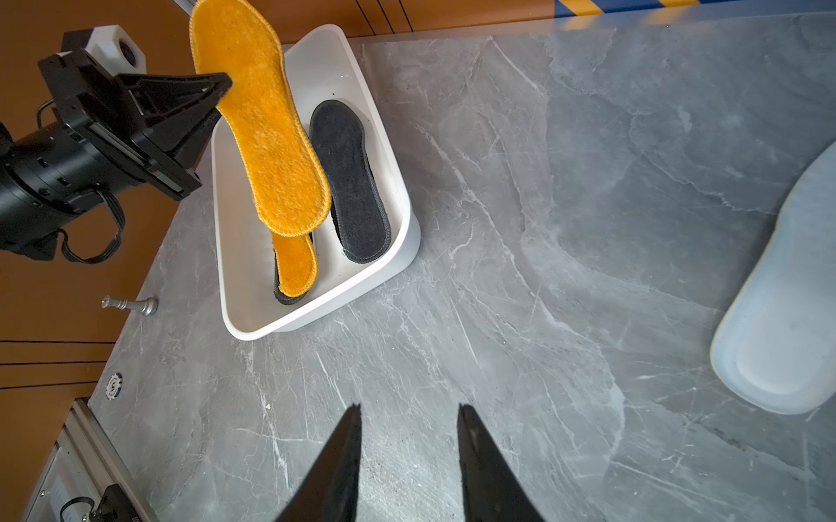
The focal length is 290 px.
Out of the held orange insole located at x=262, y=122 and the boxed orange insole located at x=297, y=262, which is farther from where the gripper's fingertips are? The boxed orange insole.
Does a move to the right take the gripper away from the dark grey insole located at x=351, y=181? Yes.
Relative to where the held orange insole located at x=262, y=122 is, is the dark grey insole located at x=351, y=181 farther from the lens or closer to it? Farther.
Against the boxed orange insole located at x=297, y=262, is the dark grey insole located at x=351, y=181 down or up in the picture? Up.
